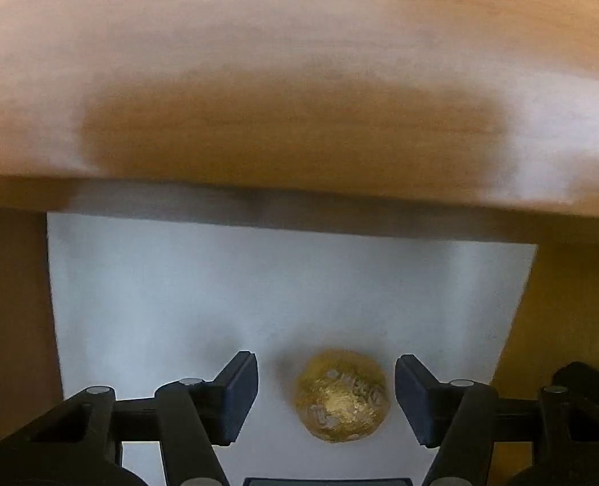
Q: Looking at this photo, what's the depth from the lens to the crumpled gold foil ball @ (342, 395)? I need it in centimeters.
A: roughly 14.9 cm
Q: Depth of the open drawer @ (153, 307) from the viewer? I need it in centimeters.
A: roughly 16.4 cm
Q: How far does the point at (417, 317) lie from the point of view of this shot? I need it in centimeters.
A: roughly 17.8 cm
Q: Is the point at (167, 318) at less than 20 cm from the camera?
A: yes
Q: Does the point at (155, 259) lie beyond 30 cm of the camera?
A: no
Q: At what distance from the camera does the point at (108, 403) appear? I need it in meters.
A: roughly 0.087 m
